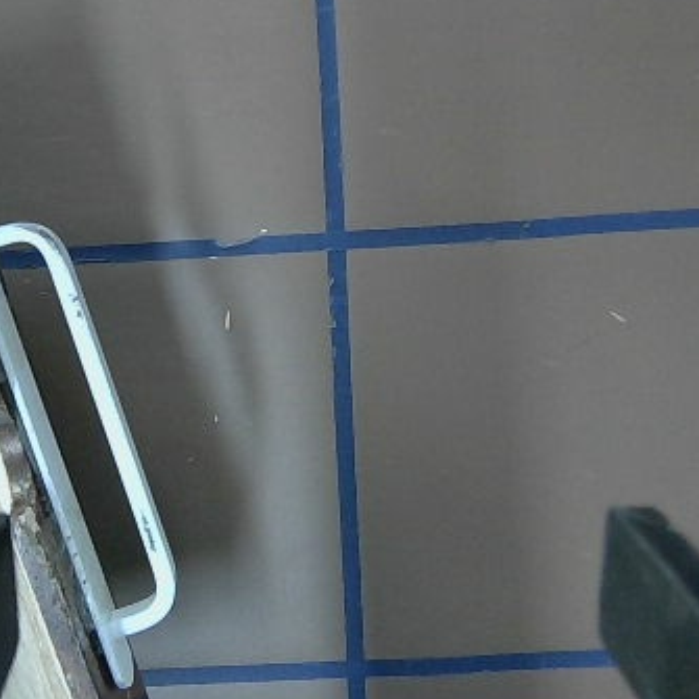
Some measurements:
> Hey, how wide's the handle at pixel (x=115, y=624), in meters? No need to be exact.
Best guess: 0.04 m.
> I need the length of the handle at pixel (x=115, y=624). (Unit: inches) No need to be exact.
Around 7 in long.
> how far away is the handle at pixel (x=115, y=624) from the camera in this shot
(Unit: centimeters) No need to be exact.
The camera is 38 cm from the handle at pixel (x=115, y=624).
